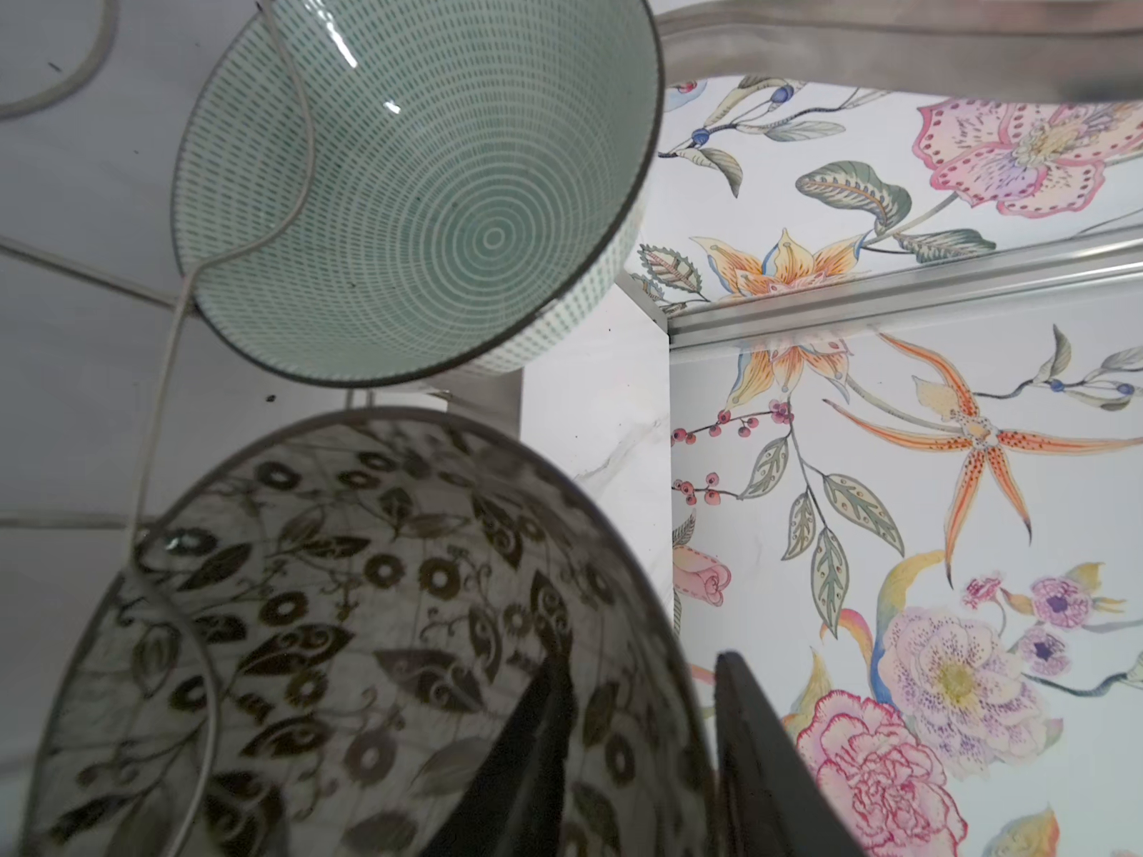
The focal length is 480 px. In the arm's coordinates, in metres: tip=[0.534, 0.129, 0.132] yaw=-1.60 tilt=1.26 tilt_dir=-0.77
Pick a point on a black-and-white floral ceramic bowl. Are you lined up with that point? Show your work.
Black-and-white floral ceramic bowl: pixel (344, 630)
Spot straight below the gripper: (415, 658)
Error right in the image ~ -0.010 m
Error up in the image ~ 0.006 m
Image right, in the arm's axes = (cos(yaw), sin(yaw)) = (cos(-1.60), sin(-1.60)) = (-0.029, -1.000)
Image up, in the arm's axes = (-sin(yaw), cos(yaw)) = (1.000, -0.029)
Move = error right * image right + error up * image up = -0.010 * (-0.029, -1.000) + 0.006 * (1.000, -0.029) = (0.006, 0.010) m
New position = tip + move = (0.534, 0.129) + (0.006, 0.010) = (0.540, 0.139) m
Length of the move = sqrt(0.006**2 + 0.010**2) = 0.012 m
Lined up (within 0.02 m)? 0.012 < 0.02, so yes
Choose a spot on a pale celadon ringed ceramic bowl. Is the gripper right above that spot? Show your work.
Pale celadon ringed ceramic bowl: pixel (417, 193)
Spot straight below the gripper: (415, 658)
Error right in the image ~ -0.018 m
Error up in the image ~ 0.117 m
Image right, in the arm's axes = (cos(yaw), sin(yaw)) = (cos(-1.60), sin(-1.60)) = (-0.029, -1.000)
Image up, in the arm's axes = (-sin(yaw), cos(yaw)) = (1.000, -0.029)
Move = error right * image right + error up * image up = -0.018 * (-0.029, -1.000) + 0.117 * (1.000, -0.029) = (0.118, 0.015) m
New position = tip + move = (0.534, 0.129) + (0.118, 0.015) = (0.652, 0.144) m
Length of the move = sqrt(0.118**2 + 0.015**2) = 0.119 m
Lined up (within 0.02 m)? 0.119 >= 0.02, so no
